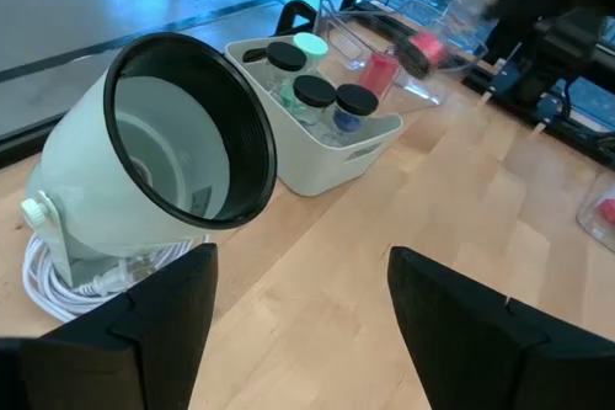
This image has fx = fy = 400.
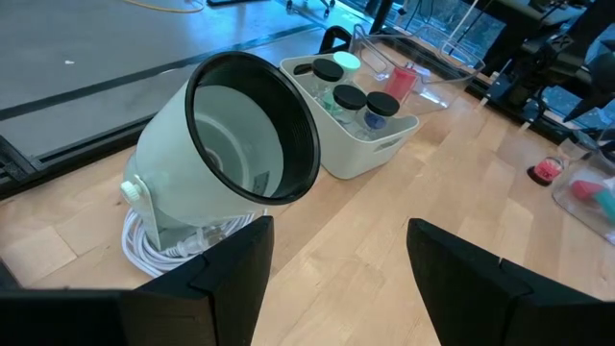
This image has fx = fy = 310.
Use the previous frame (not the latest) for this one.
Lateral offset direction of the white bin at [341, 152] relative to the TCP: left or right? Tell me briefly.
Right for the white bin at [341, 152].

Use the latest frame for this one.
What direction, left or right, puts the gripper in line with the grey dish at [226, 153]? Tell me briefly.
Left, I think.

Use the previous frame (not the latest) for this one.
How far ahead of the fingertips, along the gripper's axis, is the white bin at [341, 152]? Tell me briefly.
27.8 centimeters forward.

